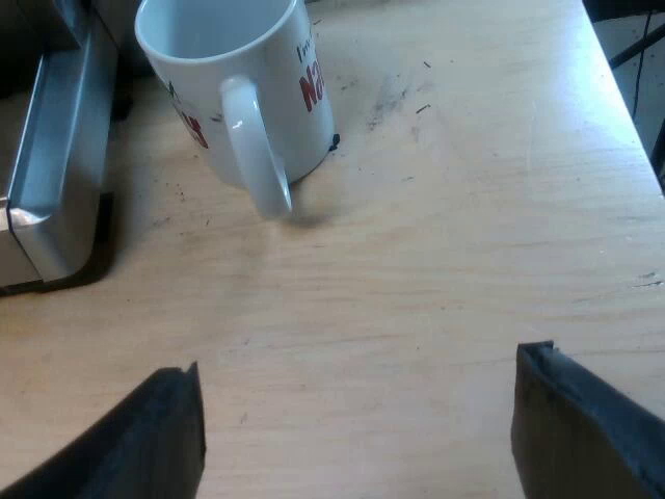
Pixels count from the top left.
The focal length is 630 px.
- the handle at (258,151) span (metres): 0.07
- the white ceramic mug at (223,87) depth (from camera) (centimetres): 30
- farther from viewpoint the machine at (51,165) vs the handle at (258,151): machine
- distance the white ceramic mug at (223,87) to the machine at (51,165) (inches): 4
